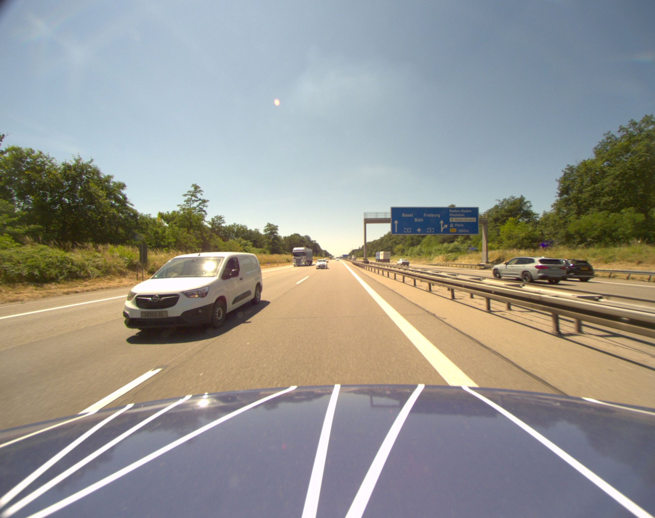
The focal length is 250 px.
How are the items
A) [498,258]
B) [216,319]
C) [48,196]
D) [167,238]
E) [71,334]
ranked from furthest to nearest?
[498,258], [167,238], [48,196], [71,334], [216,319]

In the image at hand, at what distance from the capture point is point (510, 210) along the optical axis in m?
56.3

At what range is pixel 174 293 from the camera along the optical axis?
17.6 ft

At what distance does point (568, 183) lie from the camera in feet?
103

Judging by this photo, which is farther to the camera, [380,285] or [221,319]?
[380,285]

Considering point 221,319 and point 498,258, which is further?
point 498,258

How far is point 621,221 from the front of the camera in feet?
80.4

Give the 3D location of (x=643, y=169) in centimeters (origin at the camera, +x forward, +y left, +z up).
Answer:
(2432, -3284, 920)

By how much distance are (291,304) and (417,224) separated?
3508 cm

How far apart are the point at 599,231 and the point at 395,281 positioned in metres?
28.2

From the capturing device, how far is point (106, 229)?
25897mm

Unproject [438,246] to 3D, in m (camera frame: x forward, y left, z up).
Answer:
(73.45, -33.82, 3.68)

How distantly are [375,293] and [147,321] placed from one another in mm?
8282

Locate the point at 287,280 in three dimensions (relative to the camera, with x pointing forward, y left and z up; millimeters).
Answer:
(18880, 2966, -1639)

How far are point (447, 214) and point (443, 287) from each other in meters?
35.7

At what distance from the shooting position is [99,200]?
89.7 ft

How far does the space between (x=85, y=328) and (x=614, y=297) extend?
18.8m

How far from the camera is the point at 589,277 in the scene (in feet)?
36.6

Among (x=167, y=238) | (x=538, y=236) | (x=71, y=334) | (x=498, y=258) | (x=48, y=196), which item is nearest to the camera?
(x=71, y=334)

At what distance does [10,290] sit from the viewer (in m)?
12.5

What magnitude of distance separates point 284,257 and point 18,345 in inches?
2789

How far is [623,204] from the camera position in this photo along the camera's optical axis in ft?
90.4

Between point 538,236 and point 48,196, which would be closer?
point 48,196
